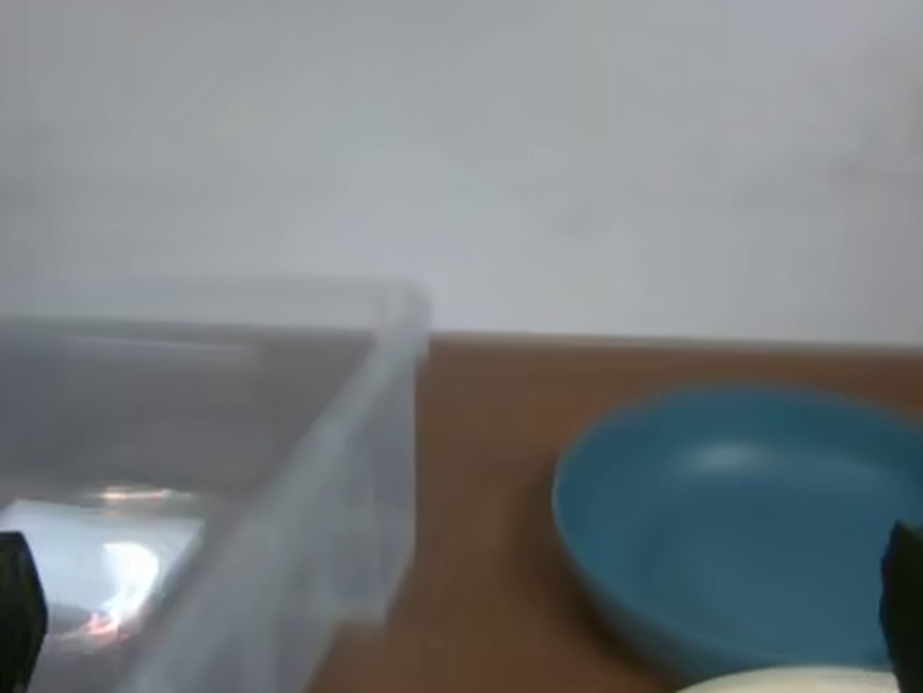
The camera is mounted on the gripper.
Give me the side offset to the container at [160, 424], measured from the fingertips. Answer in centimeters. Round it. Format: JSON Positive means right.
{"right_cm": -16}

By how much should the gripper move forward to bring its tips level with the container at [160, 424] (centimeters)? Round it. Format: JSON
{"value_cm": 31}

